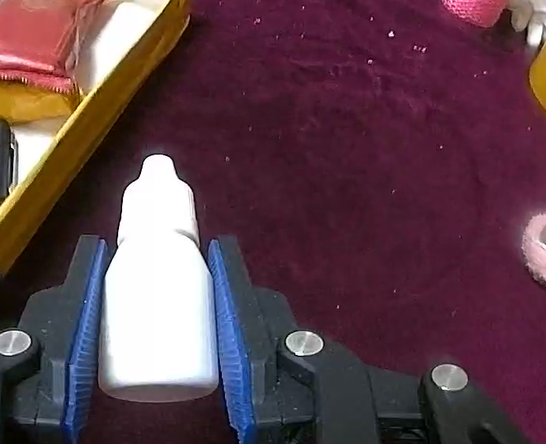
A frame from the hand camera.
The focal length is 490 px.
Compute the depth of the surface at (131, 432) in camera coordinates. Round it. 19cm
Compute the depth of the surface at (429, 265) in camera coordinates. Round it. 28cm
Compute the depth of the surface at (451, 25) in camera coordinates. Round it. 46cm
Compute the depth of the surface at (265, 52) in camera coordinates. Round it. 35cm
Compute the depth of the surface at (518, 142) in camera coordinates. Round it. 38cm
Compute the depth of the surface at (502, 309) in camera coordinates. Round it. 28cm
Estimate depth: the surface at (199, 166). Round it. 28cm
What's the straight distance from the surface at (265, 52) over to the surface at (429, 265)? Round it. 20cm
